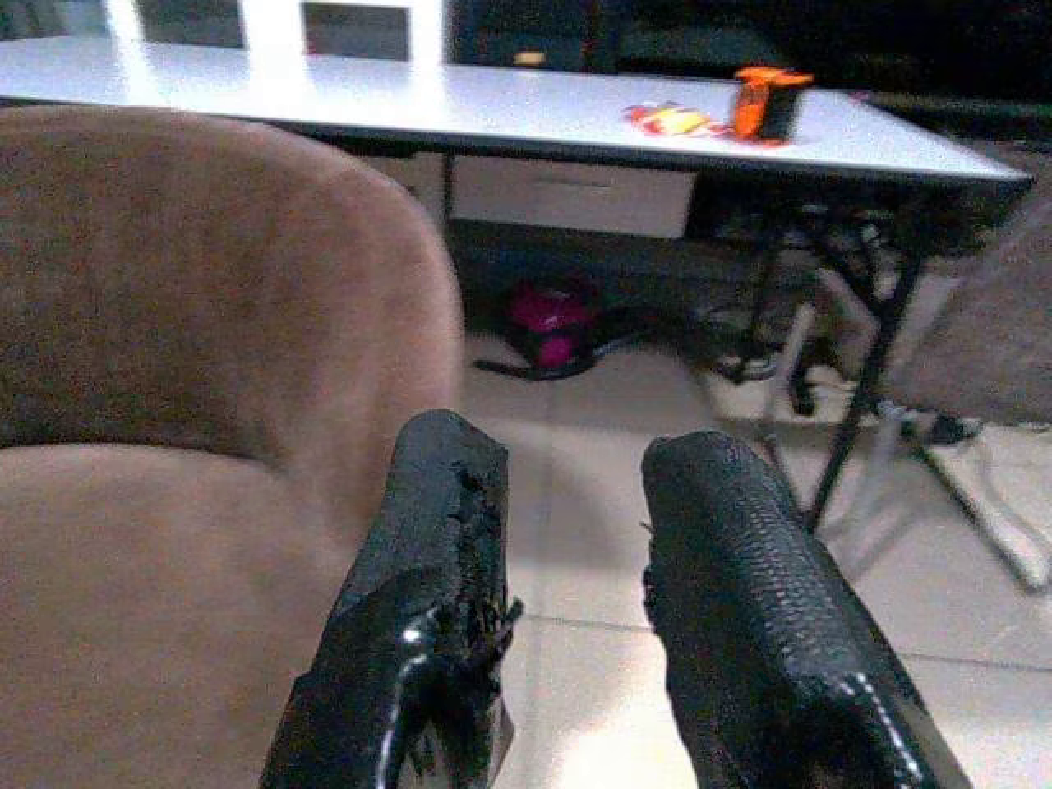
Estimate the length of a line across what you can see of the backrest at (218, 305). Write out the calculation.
True size ≈ 38.2 cm
Opposite edges: (198, 447), (246, 123)
Size in the image = sqrt((246 - 198)^2 + (447 - 123)^2) = 328 px
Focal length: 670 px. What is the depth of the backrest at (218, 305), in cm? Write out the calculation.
Depth = focal length * true size / size in the image = 670 * 38.2 / 328 = 78.0 cm
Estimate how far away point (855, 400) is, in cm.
103.6
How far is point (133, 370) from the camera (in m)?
0.76
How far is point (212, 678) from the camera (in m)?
0.55
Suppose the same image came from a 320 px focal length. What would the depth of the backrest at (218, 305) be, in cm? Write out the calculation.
Depth = focal length * true size / size in the image = 320 * 38.2 / 328 = 37.3 cm
